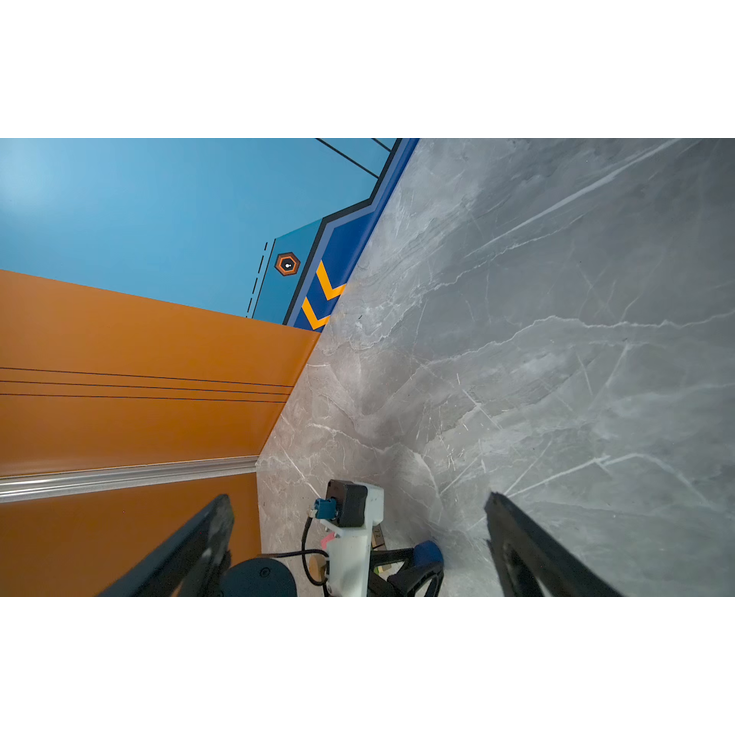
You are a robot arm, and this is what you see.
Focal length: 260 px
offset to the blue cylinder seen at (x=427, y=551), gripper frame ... right: 0.075 m; down: 0.209 m; forward: 0.098 m
